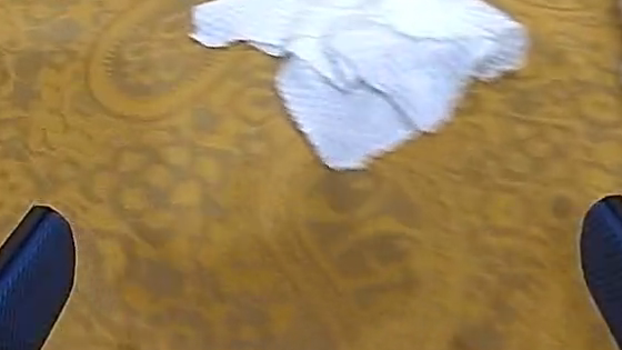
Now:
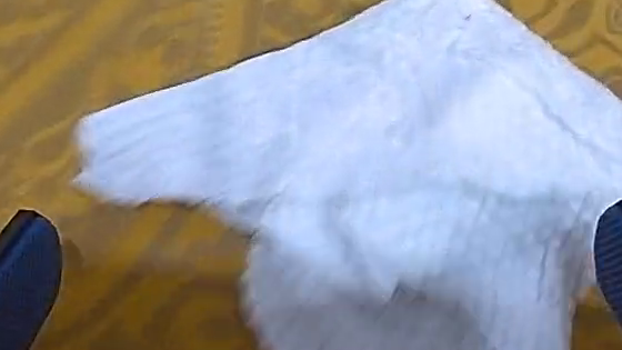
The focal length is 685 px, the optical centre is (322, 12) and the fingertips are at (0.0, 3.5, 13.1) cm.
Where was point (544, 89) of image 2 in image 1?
out of view
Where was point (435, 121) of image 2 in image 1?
[377, 0]
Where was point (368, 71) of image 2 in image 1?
out of view
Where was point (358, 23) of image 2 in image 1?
out of view
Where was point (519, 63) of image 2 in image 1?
out of view
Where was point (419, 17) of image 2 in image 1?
out of view
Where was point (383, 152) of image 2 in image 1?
[350, 13]
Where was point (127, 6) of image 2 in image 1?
out of view
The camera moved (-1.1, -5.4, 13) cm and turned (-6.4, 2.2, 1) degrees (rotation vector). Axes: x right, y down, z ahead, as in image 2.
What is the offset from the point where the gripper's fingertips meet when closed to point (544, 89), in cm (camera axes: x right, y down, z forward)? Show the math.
In image 1: out of view, so can't triangulate
Depth: about 13.6 cm
Right of the camera: about 4.6 cm
Down from the camera: about 1.6 cm
Offset = (right, down, depth) - fingertips = (4.6, 1.6, 13.6) - (0.0, 3.5, 13.1) = (4.6, -1.9, 0.5) cm
Would the fingertips close on that exact spot? maybe
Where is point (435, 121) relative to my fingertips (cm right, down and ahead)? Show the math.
In image 1: (377, 0)
Lens distortion: small
Corrected for the turn = (377, 0) rotated by (6.4, -2.2, -1) degrees = (350, -78)
Shift in y = -78 - 121 = -199 px
Pixels from centre = -78 - 12 = -90 px
Depth = (focal length * move down - pixels from centre * move ahead) / shift = (685 * (-5.4) - (-90) * 13) / (-199) = (-3699 - (-1170)) / (-199) = -2529 / (-199) = 12.7 cm
Right of the camera = (x - centre x) * depth / focal length = (435 - 322) * 12.7 / 685 = 2.1 cm
Down from the camera = (y - centre y) * depth / focal length = (121 - 12) * 12.7 / 685 = 2.0 cm
Offset = (right, down, depth) - fingertips = (2.1, 2.0, 12.7) - (0.0, 3.5, 13.1) = (2.1, -1.5, -0.4) cm
Would the fingertips close on that exact spot? maybe
